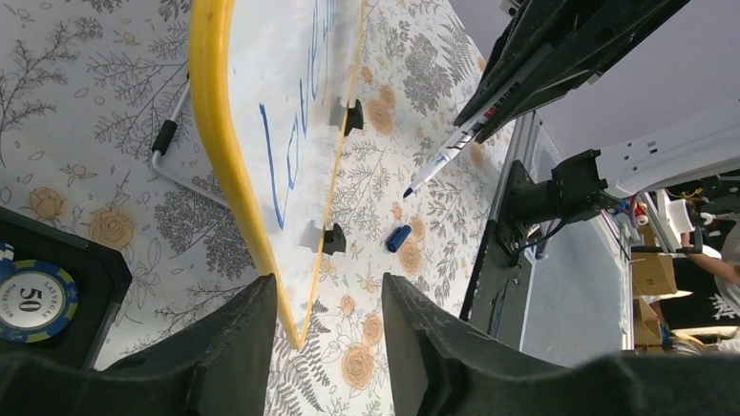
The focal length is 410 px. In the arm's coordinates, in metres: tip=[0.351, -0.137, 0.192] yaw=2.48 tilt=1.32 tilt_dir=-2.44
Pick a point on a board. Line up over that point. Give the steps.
Board: at (271, 48)
Spot straight below the gripper: (167, 333)
Gap right in the image ≈ -0.047 m (measured in the arm's xy plane; from this camera angle, the point appears right of the landing spot)
Gap up in the image ≈ 0.059 m
Image right, in the arm's axes = (cos(yaw), sin(yaw)) = (cos(2.48), sin(2.48)) = (-0.789, 0.614)
Image up, in the arm's axes = (-sin(yaw), cos(yaw)) = (-0.614, -0.789)
Move = gap right × image right + gap up × image up = -0.047 × (-0.789, 0.614) + 0.059 × (-0.614, -0.789) = (0.001, -0.075) m
Target = tip + move = (0.351, -0.137) + (0.001, -0.075) = (0.352, -0.212) m
Length of the move = √(0.001² + (-0.075)²) = 0.075 m
Lined up before moving (within 0.02 m)? 0.075 ≥ 0.02, so no
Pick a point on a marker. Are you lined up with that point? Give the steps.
Marker: at (465, 134)
Spot straight below the gripper: (167, 333)
Gap right in the image ≈ 0.094 m
Gap up in the image ≈ 0.104 m
Image right, in the arm's axes = (cos(yaw), sin(yaw)) = (cos(2.48), sin(2.48)) = (-0.789, 0.614)
Image up, in the arm's axes = (-sin(yaw), cos(yaw)) = (-0.614, -0.789)
Move = gap right × image right + gap up × image up = 0.094 × (-0.789, 0.614) + 0.104 × (-0.614, -0.789) = (-0.138, -0.024) m
Target = tip + move = (0.351, -0.137) + (-0.138, -0.024) = (0.213, -0.161) m
Length of the move = √((-0.138)² + (-0.024)²) = 0.140 m
Lined up (within 0.02 m)? 0.140 ≥ 0.02, so no
